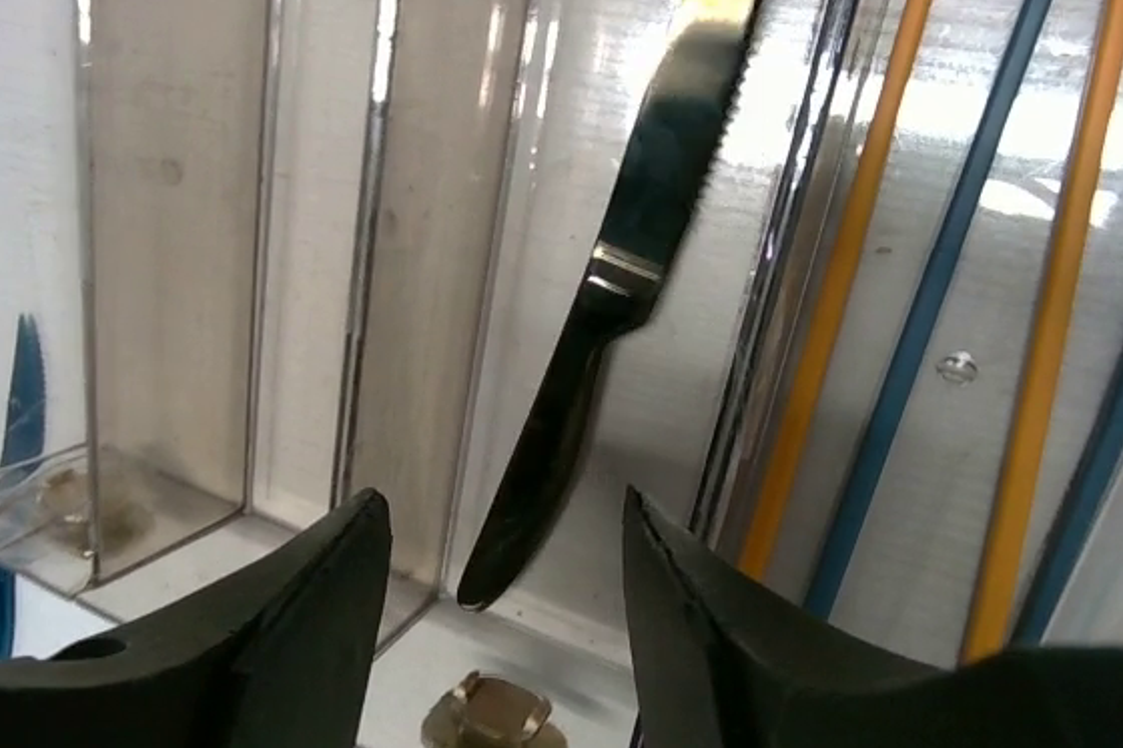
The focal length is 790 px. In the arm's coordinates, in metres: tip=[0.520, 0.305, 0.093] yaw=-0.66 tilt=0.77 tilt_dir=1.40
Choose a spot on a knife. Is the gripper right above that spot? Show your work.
Knife: at (678, 131)
Going straight down, the gripper lands at: (624, 426)
Error right in the image: about 0.013 m
Error up in the image: about 0.075 m
Image right, in the arm's axes = (cos(yaw), sin(yaw)) = (cos(-0.66), sin(-0.66)) = (0.790, -0.613)
Image up, in the arm's axes = (-sin(yaw), cos(yaw)) = (0.613, 0.790)
Move = error right * image right + error up * image up = 0.013 * (0.790, -0.613) + 0.075 * (0.613, 0.790) = (0.056, 0.051) m
Goal = tip + move = (0.520, 0.305) + (0.056, 0.051) = (0.576, 0.356) m
Length of the move = sqrt(0.056^2 + 0.051^2) = 0.076 m
Lined up (within 0.02 m)? 0.076 >= 0.02, so no
